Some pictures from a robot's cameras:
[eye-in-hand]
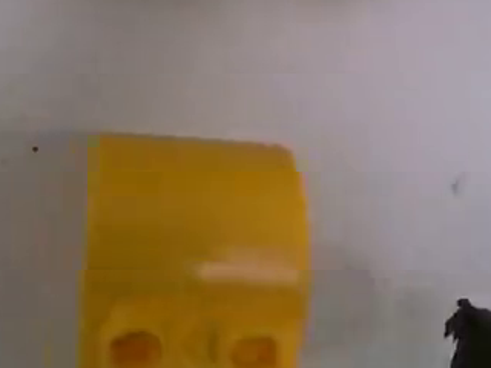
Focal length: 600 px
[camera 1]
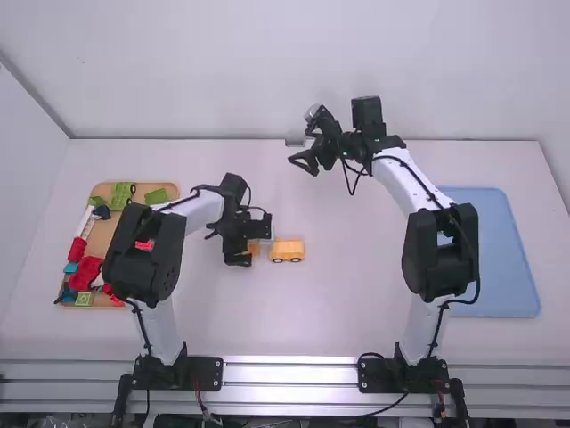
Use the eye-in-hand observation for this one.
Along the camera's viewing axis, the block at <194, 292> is 7.9cm out.
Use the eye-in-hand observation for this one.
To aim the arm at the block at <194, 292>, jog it 0.4cm to the right and 1.8cm up.
